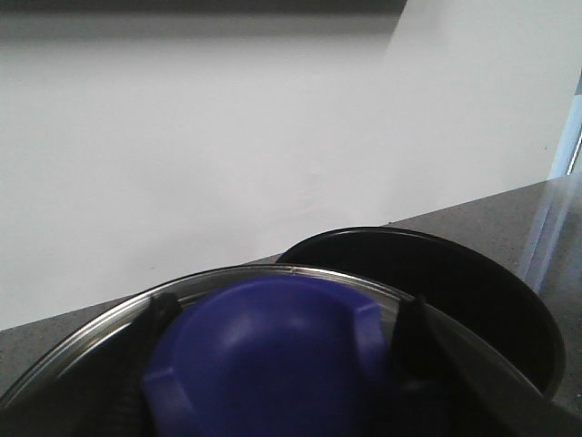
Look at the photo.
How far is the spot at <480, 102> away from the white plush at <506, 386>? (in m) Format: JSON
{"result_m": null}
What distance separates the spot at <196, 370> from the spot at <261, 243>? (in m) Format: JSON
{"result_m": 0.449}
